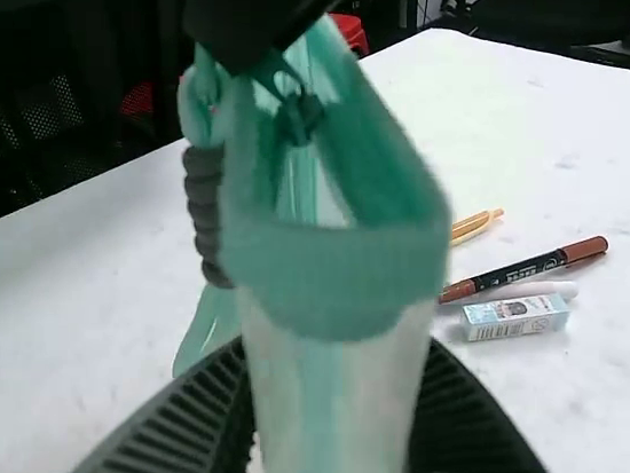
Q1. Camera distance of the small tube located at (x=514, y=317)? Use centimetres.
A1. about 29.7 centimetres

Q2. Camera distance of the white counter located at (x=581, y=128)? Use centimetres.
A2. about 46.9 centimetres

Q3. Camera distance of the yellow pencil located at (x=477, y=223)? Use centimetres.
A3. about 37.3 centimetres

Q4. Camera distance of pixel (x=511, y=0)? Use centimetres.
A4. about 162.6 centimetres

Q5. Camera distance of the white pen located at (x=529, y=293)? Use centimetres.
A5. about 32.0 centimetres

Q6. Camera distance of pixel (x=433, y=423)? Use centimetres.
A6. about 9.7 centimetres

